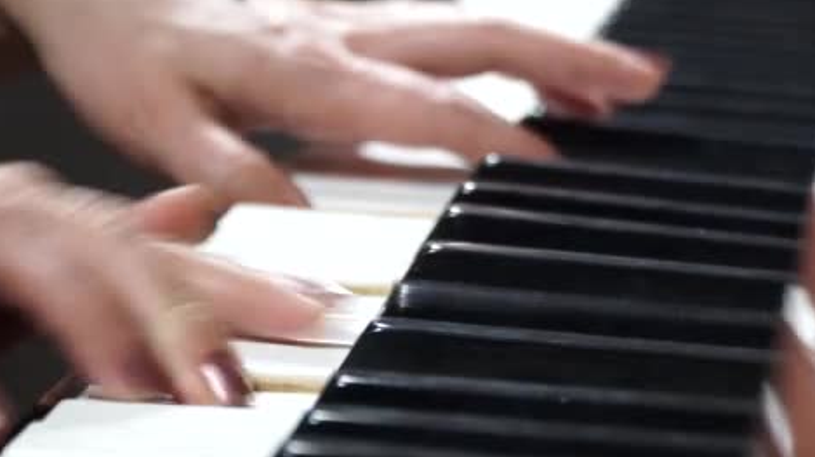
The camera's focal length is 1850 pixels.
As the crow flies, the black piano key at (530,438) to pixel (6,238) is 127 mm.
As the crow flies, pixel (537,358) to the white piano key at (322,244) is 90 mm.
As the crow flies, pixel (506,412) to pixel (263,242) is 108 mm.
